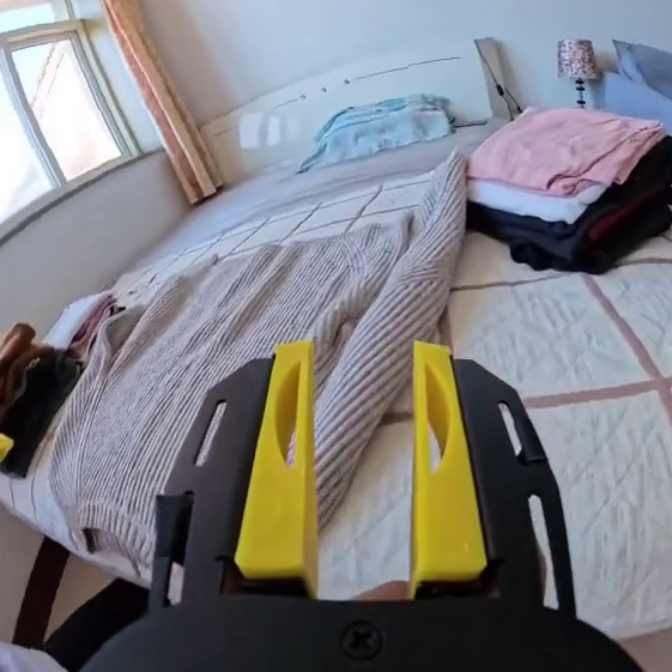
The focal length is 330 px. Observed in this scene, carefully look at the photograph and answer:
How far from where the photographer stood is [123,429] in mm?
390

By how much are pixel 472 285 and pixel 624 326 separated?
0.18 m

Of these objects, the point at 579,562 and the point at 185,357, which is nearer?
the point at 579,562

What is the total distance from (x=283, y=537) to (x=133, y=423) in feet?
1.39

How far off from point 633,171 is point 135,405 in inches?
27.82

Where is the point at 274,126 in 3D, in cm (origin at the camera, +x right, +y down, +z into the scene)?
(-41.1, -135.7, 197.2)

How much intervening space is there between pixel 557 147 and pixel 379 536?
1.566ft

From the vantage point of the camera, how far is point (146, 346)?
0.56 meters

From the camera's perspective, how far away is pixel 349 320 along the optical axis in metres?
0.38

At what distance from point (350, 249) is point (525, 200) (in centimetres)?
28.5

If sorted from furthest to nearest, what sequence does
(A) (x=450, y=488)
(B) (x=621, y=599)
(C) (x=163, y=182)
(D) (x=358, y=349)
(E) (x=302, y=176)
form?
(C) (x=163, y=182)
(E) (x=302, y=176)
(D) (x=358, y=349)
(B) (x=621, y=599)
(A) (x=450, y=488)

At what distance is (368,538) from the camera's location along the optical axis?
205mm

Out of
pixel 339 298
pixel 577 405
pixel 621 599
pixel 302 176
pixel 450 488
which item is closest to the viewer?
pixel 450 488

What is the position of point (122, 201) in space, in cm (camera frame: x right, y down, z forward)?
(-116.3, -76.3, 159.7)

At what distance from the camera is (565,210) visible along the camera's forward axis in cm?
31.2

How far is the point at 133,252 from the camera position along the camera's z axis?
162.6cm

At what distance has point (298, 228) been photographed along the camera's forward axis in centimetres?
81.5

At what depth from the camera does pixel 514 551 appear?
0.171 feet

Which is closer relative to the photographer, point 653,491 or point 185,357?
point 653,491

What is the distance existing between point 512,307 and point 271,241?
2.055 ft

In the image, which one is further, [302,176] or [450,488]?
[302,176]

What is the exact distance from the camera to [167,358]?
488 millimetres

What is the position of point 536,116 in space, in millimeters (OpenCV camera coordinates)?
(324, -392, 453)
